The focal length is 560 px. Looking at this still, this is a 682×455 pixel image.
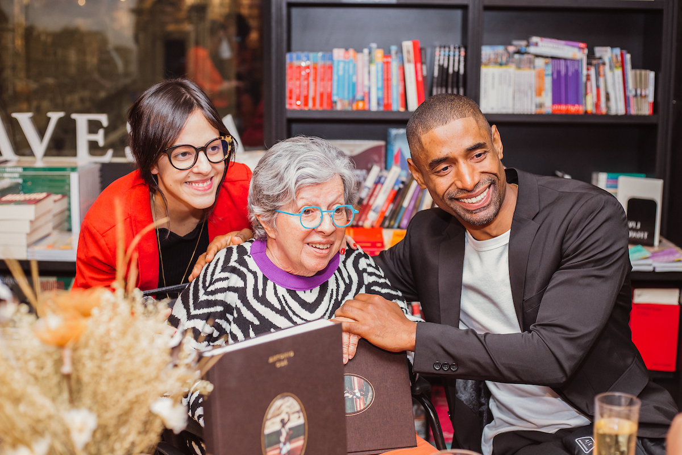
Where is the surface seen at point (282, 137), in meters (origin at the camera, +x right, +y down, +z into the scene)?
(-0.31, -0.47, 2.99)

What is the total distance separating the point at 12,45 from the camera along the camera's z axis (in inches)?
139

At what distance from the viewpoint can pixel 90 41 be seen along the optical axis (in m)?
3.59

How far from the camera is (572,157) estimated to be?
334 cm

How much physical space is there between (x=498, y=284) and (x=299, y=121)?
1.81 meters

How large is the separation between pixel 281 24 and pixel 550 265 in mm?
1930

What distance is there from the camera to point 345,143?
319cm

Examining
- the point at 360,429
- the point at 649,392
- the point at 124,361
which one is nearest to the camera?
the point at 124,361

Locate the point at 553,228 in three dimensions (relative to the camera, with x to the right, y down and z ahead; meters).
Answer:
(0.64, 0.00, 1.70)

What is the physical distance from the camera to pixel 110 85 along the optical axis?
3.62 meters

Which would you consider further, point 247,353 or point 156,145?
point 156,145

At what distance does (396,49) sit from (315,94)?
0.49 metres

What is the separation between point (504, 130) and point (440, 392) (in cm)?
155

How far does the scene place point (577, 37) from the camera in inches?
127

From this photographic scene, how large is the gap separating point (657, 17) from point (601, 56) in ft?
1.18

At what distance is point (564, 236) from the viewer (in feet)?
5.52

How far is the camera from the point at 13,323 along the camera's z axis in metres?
0.93

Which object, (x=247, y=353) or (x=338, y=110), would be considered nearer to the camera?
(x=247, y=353)

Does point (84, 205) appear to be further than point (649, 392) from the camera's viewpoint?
Yes

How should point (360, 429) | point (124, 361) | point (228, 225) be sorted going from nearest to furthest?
point (124, 361) → point (360, 429) → point (228, 225)

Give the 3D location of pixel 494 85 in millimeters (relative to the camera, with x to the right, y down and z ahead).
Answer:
(803, -743, 2955)

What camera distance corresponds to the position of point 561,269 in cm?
165

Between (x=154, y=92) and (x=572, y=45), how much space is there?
2236 millimetres
